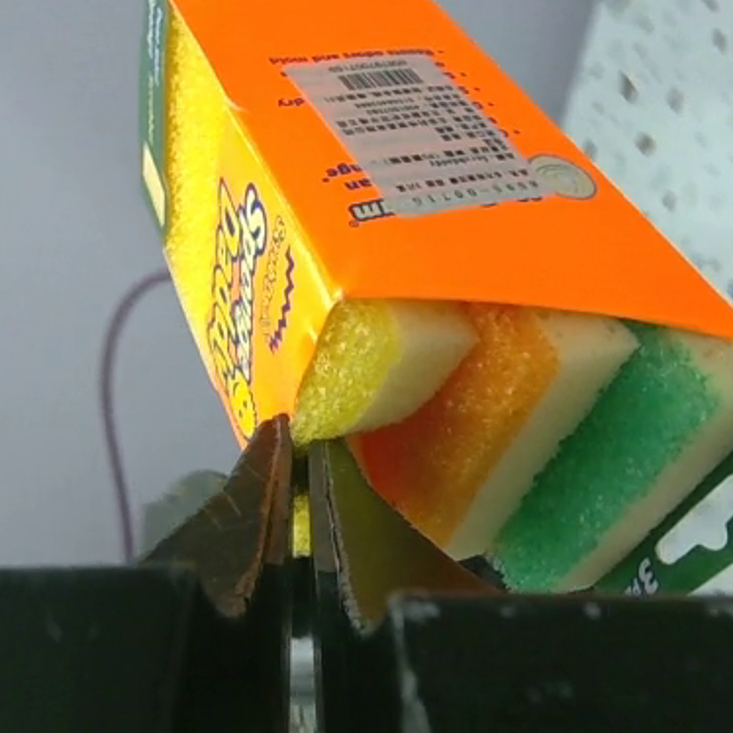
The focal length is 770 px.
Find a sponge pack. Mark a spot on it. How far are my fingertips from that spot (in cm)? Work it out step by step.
Where the fingertips would meet: pixel (302, 440), depth ≈ 14.9 cm
Sponge pack: pixel (408, 271), depth ≈ 12.0 cm
Forward = object depth - fingertip depth = 12.0 - 14.9 = -2.9 cm
Right of the fingertips ≈ 1.7 cm
Down from the fingertips ≈ -3.0 cm
Straight-line distance = √(forward² + right² + down²) = √((-2.9)² + 1.7² + (-3.0)²) = 4.5 cm
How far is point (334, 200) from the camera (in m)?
0.130
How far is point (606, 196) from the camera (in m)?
0.141
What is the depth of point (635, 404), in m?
0.124
